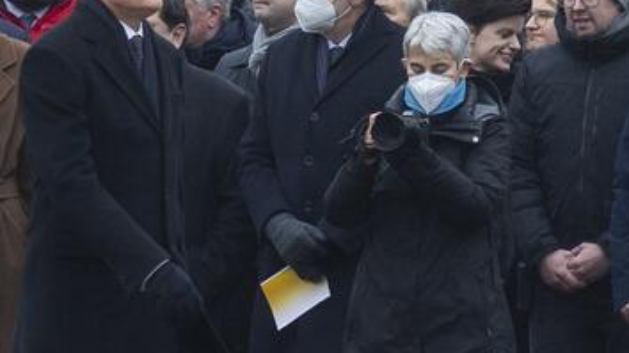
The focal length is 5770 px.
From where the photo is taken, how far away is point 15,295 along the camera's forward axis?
1994 cm

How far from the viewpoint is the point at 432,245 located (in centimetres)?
1802

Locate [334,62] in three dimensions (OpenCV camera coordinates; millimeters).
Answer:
(68, -376, 19083)

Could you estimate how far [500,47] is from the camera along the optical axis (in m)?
20.9

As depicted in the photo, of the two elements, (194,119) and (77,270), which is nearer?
(77,270)

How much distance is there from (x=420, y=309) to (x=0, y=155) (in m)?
2.36

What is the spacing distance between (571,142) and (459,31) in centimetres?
129

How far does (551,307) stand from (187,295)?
368 cm

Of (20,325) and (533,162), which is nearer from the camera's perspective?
(20,325)

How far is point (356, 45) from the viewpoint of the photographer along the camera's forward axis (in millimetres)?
19068

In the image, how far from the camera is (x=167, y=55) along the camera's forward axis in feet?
55.5

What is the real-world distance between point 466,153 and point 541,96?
133 centimetres

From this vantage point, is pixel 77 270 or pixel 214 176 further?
pixel 214 176

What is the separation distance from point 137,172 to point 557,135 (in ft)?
10.7

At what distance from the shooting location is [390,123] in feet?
58.0

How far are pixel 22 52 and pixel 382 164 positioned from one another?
2.41 metres

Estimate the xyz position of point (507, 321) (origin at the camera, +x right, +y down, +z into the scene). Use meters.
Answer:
(0.61, 0.46, 18.23)

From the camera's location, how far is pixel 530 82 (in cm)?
1967

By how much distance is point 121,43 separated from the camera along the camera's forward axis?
54.5 ft

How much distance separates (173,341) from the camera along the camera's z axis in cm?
1649

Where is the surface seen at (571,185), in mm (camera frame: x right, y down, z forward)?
(867, 30, 19497)
